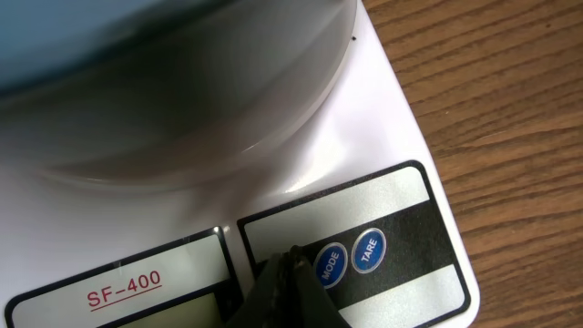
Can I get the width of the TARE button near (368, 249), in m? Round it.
0.01 m.
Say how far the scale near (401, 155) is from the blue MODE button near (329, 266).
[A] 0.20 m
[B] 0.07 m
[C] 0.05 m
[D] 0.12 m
[C]
